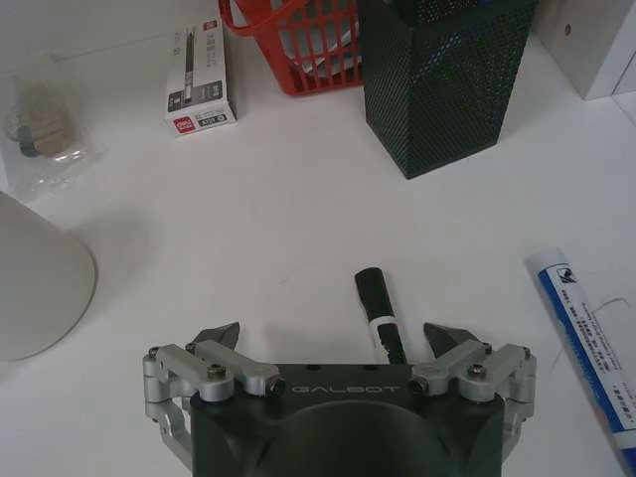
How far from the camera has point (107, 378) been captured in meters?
0.237

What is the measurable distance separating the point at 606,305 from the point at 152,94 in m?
0.410

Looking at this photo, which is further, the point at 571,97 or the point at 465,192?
the point at 571,97

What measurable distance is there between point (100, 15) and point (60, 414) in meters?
0.411

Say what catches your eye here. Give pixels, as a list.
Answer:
- black mesh pen holder (447, 80)

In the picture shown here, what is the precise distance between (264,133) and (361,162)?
0.298ft

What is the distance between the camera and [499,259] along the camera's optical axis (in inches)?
9.12

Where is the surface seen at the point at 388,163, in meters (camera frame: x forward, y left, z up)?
(0.288, -0.054, 0.057)

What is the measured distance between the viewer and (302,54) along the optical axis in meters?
0.302

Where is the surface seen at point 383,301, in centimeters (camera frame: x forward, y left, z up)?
(21.8, -3.8, -3.4)

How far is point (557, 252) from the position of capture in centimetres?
21.2

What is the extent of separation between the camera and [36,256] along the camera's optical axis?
22.9 centimetres

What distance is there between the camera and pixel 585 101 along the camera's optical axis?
285 millimetres

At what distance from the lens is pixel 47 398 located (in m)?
0.237

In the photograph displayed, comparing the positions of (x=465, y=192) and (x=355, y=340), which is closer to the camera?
(x=355, y=340)

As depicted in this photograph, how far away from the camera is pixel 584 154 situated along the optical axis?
261 mm

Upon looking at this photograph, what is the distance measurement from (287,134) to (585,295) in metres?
0.236

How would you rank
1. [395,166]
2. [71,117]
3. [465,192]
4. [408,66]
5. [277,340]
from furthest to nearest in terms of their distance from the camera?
[71,117]
[395,166]
[465,192]
[277,340]
[408,66]
